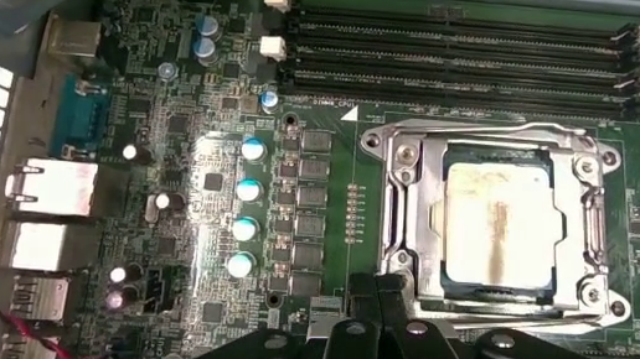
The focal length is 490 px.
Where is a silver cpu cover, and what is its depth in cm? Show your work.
Position in the image: (493, 209)
Endpoints: (382, 227), (604, 227)
Apparent size = 604 − 382 = 222 px
True size ≈ 8.3 cm
Distance = focal length × true size / apparent size = 490 × 8.3 / 222 = 18.3 cm
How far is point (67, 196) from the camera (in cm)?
15.3
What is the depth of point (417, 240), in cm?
17.7
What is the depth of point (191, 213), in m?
0.181
